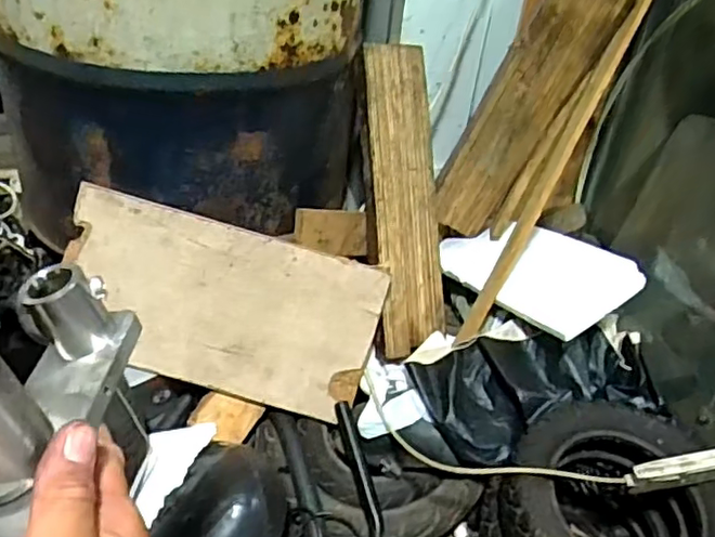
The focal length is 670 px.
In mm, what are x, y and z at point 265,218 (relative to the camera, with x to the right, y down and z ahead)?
(-139, -77, 1022)

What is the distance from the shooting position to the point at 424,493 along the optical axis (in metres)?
0.933

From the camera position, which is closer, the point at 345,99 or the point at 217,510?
the point at 217,510

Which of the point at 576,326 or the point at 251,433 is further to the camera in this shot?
the point at 251,433

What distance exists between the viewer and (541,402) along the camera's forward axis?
2.907 feet

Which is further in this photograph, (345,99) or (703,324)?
(345,99)

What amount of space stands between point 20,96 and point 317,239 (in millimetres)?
459

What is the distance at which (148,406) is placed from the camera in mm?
1041

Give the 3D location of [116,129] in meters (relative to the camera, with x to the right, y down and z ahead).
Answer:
(-0.324, -0.187, 0.902)

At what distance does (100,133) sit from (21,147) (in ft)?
0.583

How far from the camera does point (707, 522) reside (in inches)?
29.28

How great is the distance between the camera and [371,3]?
3.740 ft

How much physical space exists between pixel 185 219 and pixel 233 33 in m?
0.263

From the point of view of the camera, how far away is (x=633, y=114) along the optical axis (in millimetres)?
1349

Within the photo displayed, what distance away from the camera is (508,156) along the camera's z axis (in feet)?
3.496

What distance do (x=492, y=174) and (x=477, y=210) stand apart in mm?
69

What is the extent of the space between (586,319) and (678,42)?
0.601m

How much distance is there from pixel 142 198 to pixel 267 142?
19.3 centimetres

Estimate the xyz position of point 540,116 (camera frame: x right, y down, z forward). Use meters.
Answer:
(0.278, -0.232, 1.021)

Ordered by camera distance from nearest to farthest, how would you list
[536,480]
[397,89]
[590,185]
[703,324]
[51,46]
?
1. [536,480]
2. [51,46]
3. [703,324]
4. [397,89]
5. [590,185]

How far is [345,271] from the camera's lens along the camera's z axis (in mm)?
948

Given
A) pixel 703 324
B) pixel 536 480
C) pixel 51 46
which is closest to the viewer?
pixel 536 480

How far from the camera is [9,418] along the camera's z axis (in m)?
0.285
